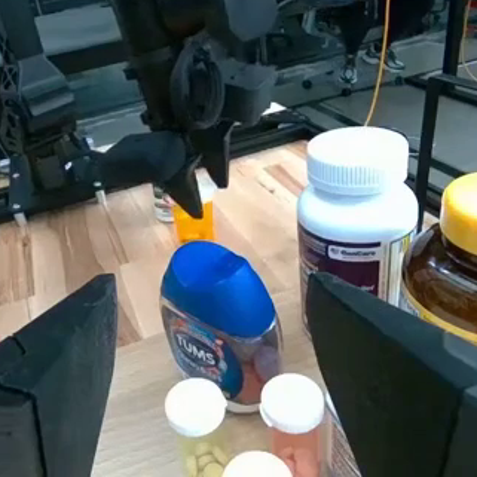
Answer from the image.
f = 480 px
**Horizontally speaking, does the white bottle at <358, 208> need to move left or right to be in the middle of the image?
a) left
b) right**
a

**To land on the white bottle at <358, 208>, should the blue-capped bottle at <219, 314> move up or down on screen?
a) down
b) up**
b

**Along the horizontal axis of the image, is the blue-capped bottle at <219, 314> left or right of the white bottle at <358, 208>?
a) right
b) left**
b

